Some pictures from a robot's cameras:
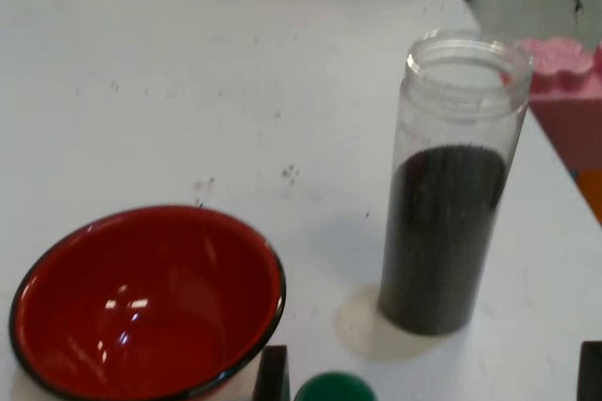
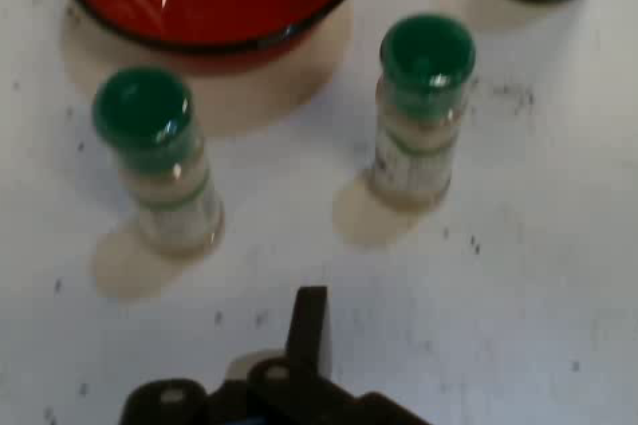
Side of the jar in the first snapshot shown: right.
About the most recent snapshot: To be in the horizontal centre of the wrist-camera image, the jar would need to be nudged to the right.
